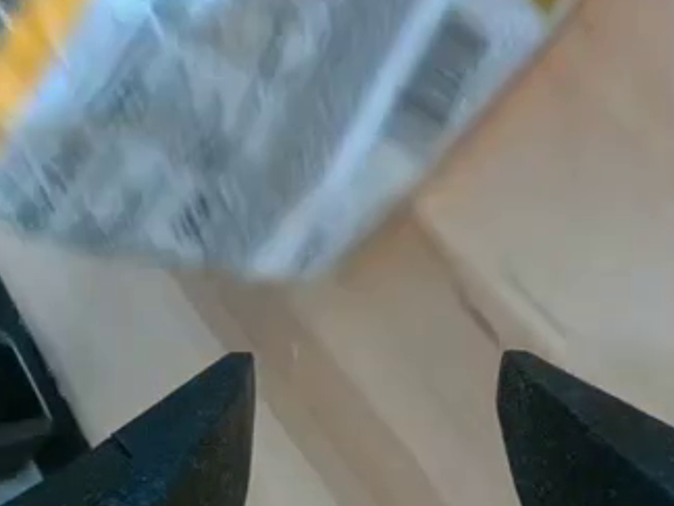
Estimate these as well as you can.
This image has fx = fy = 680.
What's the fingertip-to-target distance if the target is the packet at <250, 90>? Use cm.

5.7

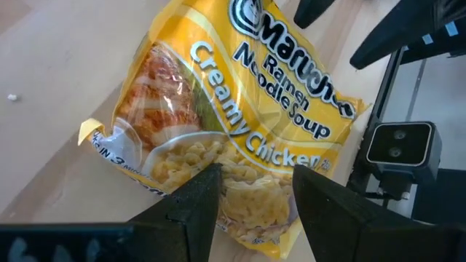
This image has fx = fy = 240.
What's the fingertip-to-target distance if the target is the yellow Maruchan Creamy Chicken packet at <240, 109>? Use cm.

3.1

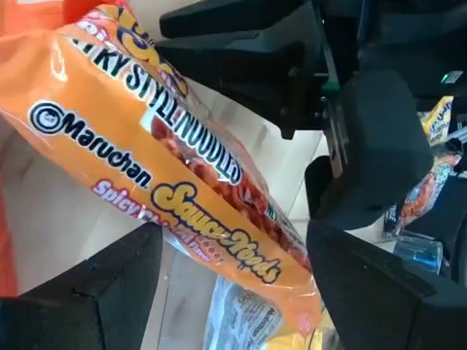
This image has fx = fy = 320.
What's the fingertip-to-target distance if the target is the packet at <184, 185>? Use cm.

2.5

